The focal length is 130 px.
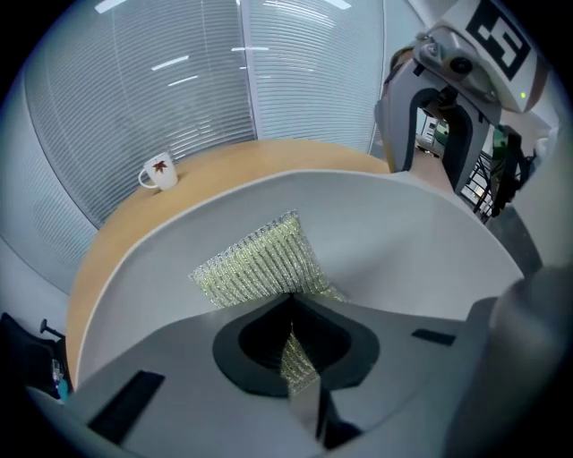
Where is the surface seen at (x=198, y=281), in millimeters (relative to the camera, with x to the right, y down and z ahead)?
(-79, 48, 103)

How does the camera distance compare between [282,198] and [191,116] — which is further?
[191,116]

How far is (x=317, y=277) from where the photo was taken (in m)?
0.119

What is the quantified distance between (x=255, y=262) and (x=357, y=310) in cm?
8.2

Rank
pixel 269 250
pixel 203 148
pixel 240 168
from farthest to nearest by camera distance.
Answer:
pixel 203 148 → pixel 240 168 → pixel 269 250

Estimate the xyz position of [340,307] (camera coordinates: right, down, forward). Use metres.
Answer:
(0.033, 0.050, 0.075)

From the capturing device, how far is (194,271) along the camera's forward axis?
0.342 feet

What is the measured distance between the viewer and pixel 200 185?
0.293m

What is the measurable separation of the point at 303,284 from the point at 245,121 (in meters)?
0.787

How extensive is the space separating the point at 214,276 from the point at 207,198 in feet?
0.676

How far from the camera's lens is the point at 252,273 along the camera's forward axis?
0.355ft

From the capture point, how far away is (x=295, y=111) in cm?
64.2

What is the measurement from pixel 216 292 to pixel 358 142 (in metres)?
1.465

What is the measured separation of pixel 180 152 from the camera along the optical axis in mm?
503

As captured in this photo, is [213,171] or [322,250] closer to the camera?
[322,250]

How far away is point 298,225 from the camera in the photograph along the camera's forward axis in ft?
0.388

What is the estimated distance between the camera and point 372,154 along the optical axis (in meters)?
1.240

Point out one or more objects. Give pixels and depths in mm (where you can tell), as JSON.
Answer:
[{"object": "scrubber", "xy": [260, 264], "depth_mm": 110}, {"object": "mug", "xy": [159, 173]}, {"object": "pan wall", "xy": [403, 233]}]
